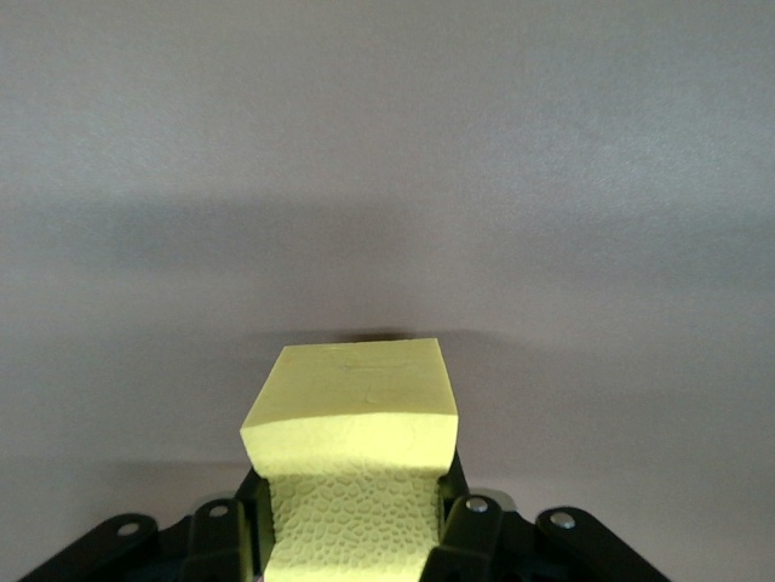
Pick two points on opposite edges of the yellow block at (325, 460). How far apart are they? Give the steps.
Real size ≈ 5.5 cm
Edges: (251, 460), (451, 460)
Size in pixels = 451 - 251 = 200 px
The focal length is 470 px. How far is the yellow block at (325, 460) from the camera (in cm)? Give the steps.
Distance from the camera = focal length · real size / size in pixels = 470 · 5.5 / 200 = 12.9 cm
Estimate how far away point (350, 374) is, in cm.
15.2
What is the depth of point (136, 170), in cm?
20.1
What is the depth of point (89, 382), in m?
0.222
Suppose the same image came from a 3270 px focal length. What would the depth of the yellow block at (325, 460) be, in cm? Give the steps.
Distance from the camera = focal length · real size / size in pixels = 3270 · 5.5 / 200 = 89.9 cm
